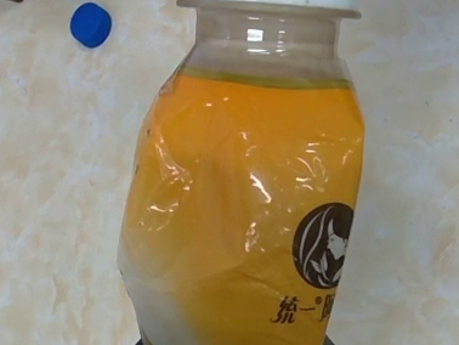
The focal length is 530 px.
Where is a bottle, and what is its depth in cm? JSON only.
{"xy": [250, 141], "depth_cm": 7.8}
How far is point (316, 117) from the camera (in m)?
0.080
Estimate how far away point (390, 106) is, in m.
0.289
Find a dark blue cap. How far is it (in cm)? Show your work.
Position in the image: (92, 20)
Opposite edges: (76, 10), (105, 39)
Apparent size = sqrt((105 - 76)^2 + (39 - 10)^2) = 41 px
Actual size ≈ 3.0 cm
Distance from the camera = focal length * actual size / apparent size = 530 * 3.0 / 41 = 38.8 cm
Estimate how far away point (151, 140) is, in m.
0.087
